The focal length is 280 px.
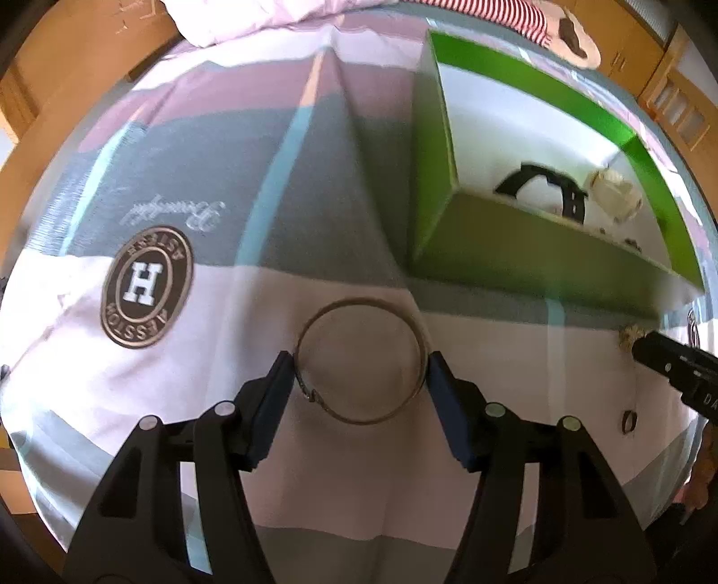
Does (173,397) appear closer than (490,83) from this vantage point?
Yes

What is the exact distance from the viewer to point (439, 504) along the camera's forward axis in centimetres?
10.2

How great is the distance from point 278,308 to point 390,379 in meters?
0.065

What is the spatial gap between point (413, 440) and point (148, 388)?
0.470ft

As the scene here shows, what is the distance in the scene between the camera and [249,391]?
8.2 centimetres

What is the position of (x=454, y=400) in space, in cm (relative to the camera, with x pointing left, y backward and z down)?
(-3.1, -8.1, 3.8)

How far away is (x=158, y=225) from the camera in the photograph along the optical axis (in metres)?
0.148

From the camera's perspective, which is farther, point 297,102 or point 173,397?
point 297,102

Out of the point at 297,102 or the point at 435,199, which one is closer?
the point at 435,199

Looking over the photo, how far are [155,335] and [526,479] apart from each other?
0.228 metres

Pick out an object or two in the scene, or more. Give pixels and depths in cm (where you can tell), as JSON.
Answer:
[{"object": "bedspread", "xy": [188, 386], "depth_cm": 11.6}, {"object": "metal bangle", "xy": [360, 360]}, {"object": "green box", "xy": [530, 265], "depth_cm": 11.4}]

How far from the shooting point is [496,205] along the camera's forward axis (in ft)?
0.269

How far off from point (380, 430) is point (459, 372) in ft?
0.162

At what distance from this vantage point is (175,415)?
0.109 m

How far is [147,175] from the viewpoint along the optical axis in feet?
0.538

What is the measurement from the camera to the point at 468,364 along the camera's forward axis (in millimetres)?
131

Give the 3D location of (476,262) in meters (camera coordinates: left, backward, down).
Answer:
(-0.055, -0.120, -0.011)

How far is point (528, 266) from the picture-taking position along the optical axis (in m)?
0.114
